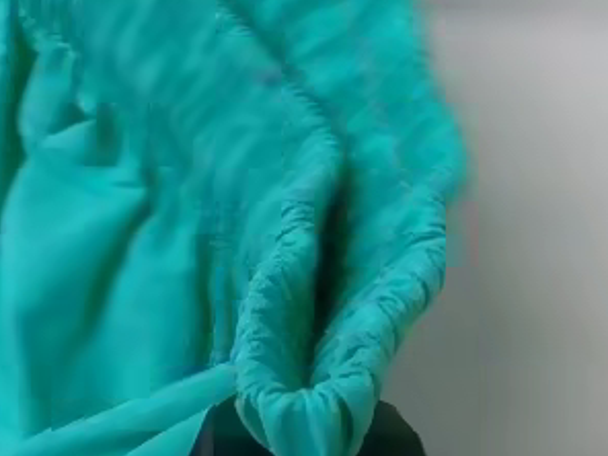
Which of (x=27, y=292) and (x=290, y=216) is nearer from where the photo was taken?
(x=290, y=216)

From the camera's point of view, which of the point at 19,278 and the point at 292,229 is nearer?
the point at 292,229

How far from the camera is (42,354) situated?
12.0 centimetres

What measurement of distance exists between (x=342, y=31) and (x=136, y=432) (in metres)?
0.060

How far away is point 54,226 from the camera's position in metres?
0.128

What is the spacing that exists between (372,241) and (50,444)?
52 mm

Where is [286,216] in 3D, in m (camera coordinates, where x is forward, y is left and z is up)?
(0.095, 0.002, 0.001)

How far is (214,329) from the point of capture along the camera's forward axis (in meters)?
0.110

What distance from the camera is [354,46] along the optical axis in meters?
0.114

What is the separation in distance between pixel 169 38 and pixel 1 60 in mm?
45

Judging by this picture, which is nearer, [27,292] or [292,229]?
[292,229]

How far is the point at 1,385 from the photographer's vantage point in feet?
0.403

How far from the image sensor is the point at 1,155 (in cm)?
14.6

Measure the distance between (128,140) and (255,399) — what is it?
2.81 inches

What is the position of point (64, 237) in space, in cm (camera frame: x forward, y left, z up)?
(12.6, 3.8, -0.1)

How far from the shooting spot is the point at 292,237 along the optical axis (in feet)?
0.285

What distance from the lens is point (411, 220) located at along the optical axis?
0.091 m

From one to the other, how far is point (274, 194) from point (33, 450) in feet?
0.157

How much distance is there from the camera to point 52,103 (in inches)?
5.59

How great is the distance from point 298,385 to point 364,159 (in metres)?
0.036

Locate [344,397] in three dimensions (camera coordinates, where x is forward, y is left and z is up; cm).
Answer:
(7.1, -0.3, -1.5)
